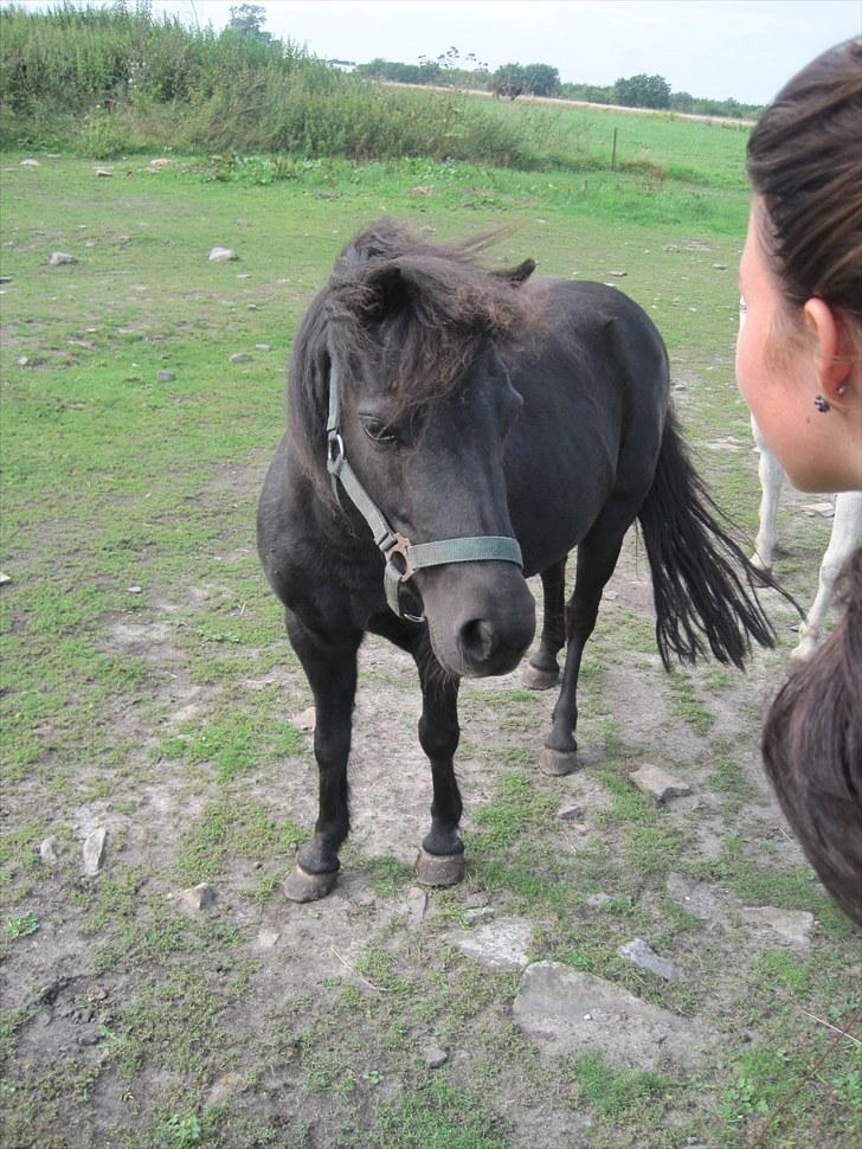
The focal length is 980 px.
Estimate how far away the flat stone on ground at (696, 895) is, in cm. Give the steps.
Edges: (665, 886), (727, 909)
True span ≈ 19.8 cm
Apparent span = sqrt((727 - 665)^2 + (909 - 886)^2) = 66 px
Distance = focal length * true span / apparent span = 980 * 19.8 / 66 = 294.0 cm
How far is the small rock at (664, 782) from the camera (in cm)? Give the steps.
Edges: (637, 768), (686, 796)
True span ≈ 19.8 cm
Apparent span = sqrt((686 - 637)^2 + (796 - 768)^2) = 56 px
Distance = focal length * true span / apparent span = 980 * 19.8 / 56 = 346.5 cm
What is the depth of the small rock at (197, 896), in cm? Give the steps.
Edges: (177, 897), (217, 896)
True span ≈ 11.6 cm
Apparent span = sqrt((217 - 177)^2 + (897 - 896)^2) = 40 px
Distance = focal length * true span / apparent span = 980 * 11.6 / 40 = 284.2 cm
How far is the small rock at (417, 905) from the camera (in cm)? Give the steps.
Edges: (418, 887), (415, 924)
True span ≈ 11.0 cm
Apparent span = sqrt((418 - 415)^2 + (924 - 887)^2) = 37 px
Distance = focal length * true span / apparent span = 980 * 11.0 / 37 = 291.4 cm
